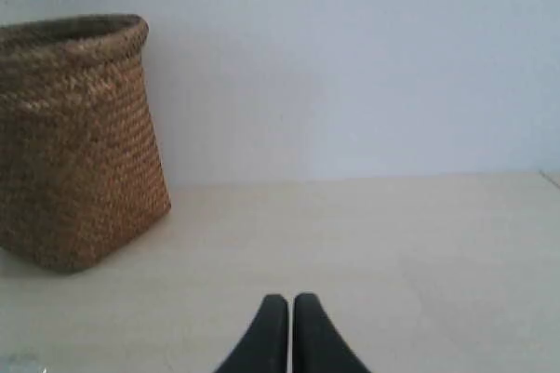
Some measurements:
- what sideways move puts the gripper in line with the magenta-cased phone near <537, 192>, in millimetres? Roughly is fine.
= no magenta-cased phone in this image
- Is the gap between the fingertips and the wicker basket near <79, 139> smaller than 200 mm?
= no
